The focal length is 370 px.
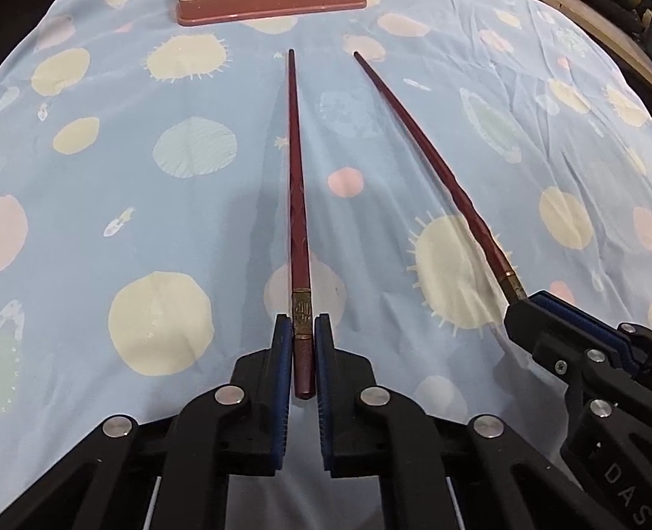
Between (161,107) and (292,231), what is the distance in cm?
12.6

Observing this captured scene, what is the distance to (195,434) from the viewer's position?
67 millimetres

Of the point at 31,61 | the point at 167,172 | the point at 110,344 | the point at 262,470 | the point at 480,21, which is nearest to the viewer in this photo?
the point at 262,470

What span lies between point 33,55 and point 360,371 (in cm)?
36.3

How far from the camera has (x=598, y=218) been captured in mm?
202

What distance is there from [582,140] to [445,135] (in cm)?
14.1

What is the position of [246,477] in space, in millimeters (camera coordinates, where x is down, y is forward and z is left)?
(79, 117, 27)

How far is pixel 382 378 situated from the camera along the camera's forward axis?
5.61 inches

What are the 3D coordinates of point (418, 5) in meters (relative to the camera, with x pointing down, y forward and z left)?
(-0.268, 0.307, -0.103)

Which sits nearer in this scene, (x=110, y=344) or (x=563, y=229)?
(x=110, y=344)

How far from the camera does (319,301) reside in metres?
0.16

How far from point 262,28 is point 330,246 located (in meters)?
0.21

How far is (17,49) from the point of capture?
0.21 m

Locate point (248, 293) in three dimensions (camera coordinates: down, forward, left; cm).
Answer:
(1.2, 15.3, 3.3)

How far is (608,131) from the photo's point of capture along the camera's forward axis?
249 mm

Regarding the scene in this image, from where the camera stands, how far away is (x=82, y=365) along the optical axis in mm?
124

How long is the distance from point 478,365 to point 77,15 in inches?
17.11

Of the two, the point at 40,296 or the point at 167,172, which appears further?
the point at 167,172

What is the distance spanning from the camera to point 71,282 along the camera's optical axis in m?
0.14

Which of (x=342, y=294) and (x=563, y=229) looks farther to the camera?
(x=563, y=229)

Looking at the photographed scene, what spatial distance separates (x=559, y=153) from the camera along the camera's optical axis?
0.23 meters

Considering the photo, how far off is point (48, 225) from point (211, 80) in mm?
141

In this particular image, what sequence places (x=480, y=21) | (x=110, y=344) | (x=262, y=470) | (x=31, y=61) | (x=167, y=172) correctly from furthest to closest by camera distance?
(x=480, y=21) > (x=31, y=61) > (x=167, y=172) > (x=110, y=344) > (x=262, y=470)
